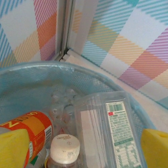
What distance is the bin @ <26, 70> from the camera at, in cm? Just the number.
17.7

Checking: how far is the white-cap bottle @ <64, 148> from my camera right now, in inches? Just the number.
5.6

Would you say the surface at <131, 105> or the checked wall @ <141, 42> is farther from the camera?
checked wall @ <141, 42>

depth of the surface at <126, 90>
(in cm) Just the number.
52.7

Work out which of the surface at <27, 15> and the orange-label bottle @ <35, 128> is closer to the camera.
orange-label bottle @ <35, 128>

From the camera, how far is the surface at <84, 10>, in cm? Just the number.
38.9

